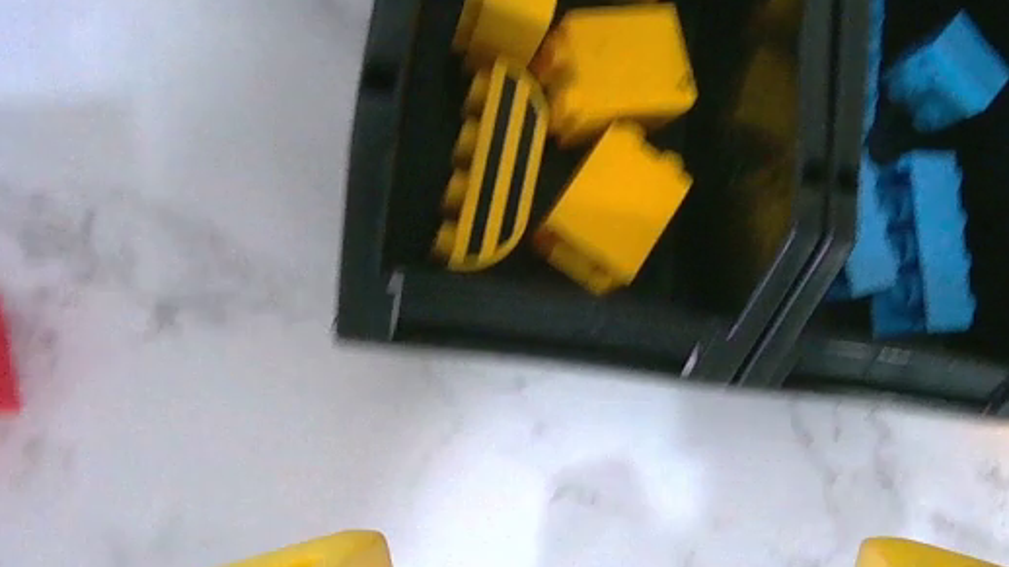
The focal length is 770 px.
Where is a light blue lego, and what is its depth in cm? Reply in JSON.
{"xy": [951, 78], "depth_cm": 28.6}
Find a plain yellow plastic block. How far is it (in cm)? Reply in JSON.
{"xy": [622, 199], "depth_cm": 23.4}
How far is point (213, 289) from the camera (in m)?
0.226
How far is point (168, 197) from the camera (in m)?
0.224
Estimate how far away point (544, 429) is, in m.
0.255
